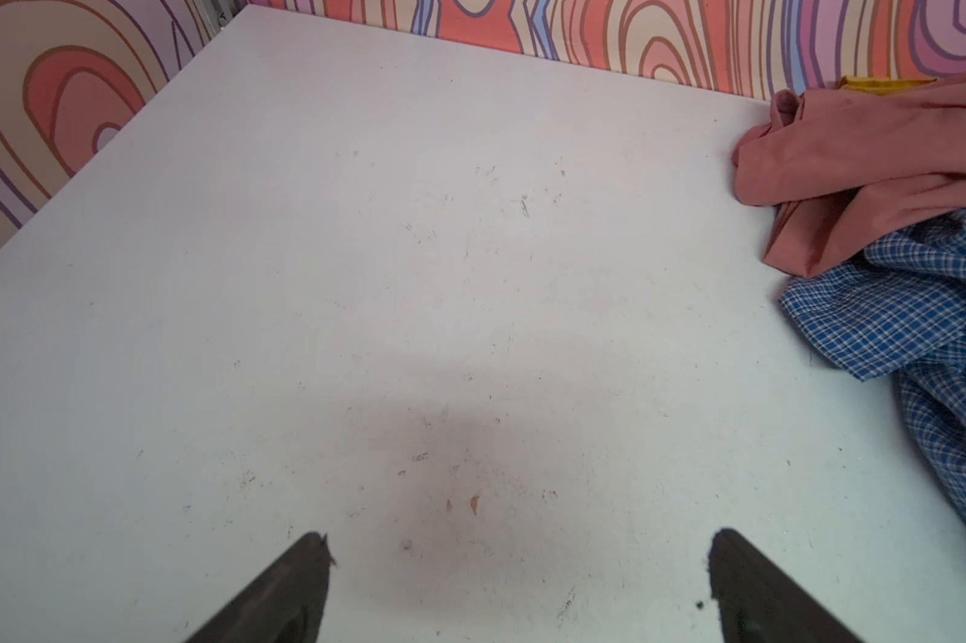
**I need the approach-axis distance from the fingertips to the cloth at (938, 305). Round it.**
0.14 metres

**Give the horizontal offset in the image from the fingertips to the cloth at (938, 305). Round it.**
0.23 metres to the right

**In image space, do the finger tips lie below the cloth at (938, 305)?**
yes

